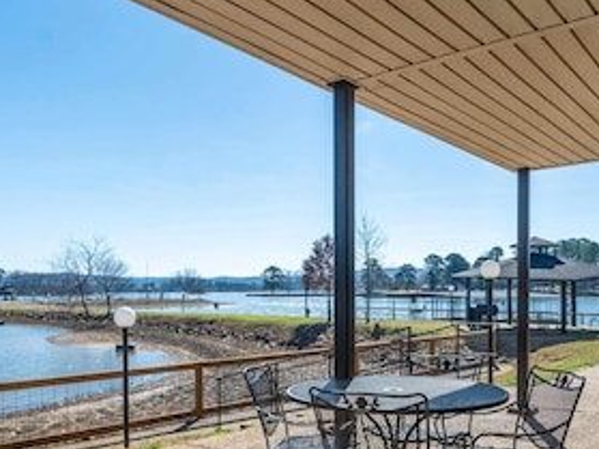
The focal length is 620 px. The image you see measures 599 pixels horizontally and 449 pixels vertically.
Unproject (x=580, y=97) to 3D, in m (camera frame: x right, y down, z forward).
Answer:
(1.81, -0.80, 4.22)

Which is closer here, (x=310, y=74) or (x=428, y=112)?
(x=310, y=74)

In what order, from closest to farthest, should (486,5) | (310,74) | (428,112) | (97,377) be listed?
(486,5)
(310,74)
(428,112)
(97,377)

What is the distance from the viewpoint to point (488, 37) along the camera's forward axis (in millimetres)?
3271

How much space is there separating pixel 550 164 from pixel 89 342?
1117 inches

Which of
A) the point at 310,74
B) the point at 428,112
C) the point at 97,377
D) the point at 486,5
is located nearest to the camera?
the point at 486,5

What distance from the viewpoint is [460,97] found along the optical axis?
4191mm

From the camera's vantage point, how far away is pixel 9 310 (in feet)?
162

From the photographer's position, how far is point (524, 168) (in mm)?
6317

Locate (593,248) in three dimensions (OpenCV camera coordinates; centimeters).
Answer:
(2511, 231, 5458)

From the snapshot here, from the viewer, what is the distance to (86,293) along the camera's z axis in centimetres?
4820

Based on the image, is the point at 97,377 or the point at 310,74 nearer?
the point at 310,74

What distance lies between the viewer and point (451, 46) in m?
3.37

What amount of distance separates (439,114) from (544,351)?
10.0m

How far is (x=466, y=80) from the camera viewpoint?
12.7 ft

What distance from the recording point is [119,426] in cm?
642

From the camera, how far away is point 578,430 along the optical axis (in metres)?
5.28

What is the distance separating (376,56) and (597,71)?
132 centimetres

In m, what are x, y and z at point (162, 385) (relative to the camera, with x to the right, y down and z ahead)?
(-3.70, 4.34, 15.96)

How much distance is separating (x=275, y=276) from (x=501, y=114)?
61.2m

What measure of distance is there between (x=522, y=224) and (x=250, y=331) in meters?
23.8

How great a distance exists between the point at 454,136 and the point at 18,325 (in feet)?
140
